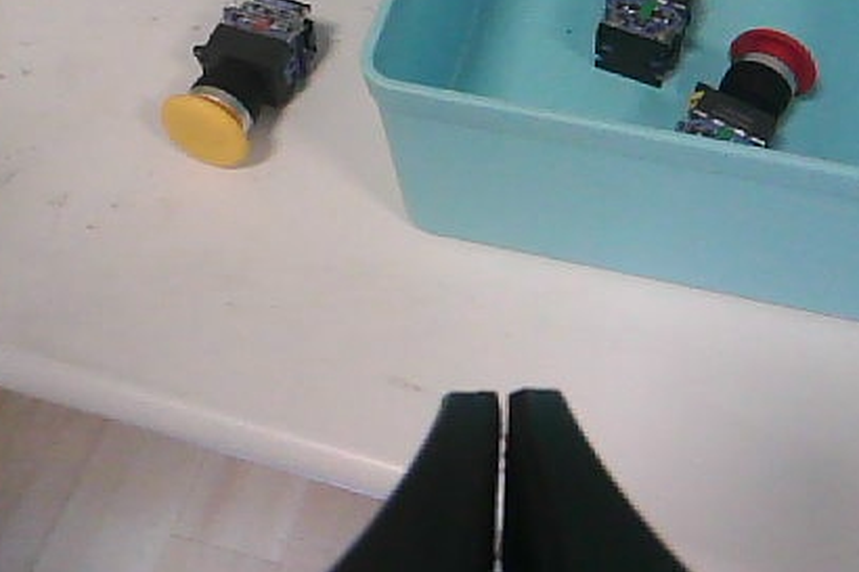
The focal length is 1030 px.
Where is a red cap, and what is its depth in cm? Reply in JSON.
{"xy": [763, 40], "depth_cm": 43.9}
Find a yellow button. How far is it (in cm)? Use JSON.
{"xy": [200, 124], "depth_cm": 41.9}
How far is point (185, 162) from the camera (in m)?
0.437
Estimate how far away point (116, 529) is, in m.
1.084
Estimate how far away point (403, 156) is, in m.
0.374
